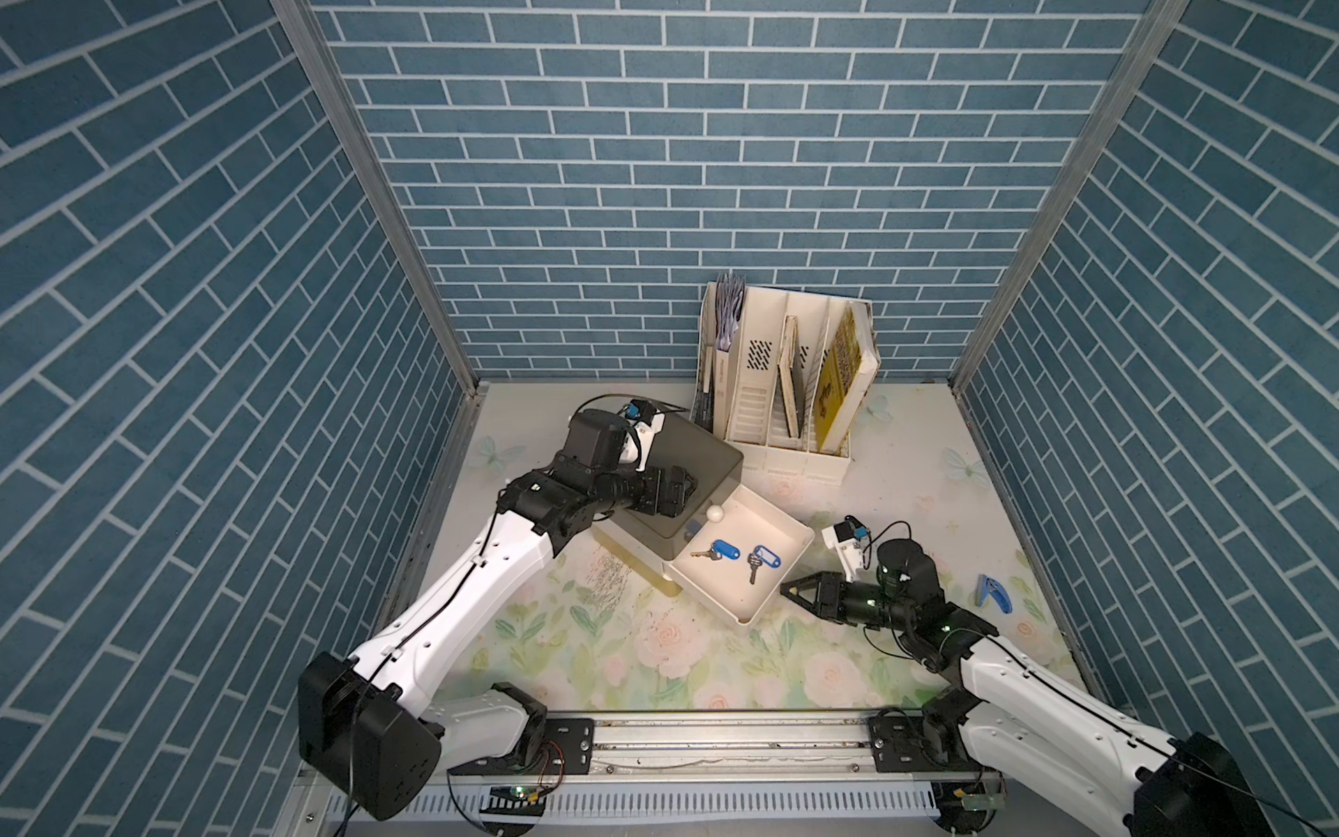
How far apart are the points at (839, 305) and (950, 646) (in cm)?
65.8
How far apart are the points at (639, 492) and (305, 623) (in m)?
0.54
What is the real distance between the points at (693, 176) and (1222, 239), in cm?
74.1
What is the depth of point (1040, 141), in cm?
85.9
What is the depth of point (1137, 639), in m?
0.78
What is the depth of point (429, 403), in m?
1.10
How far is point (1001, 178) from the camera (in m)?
0.91
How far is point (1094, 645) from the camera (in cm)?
86.3
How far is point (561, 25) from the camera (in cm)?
73.3
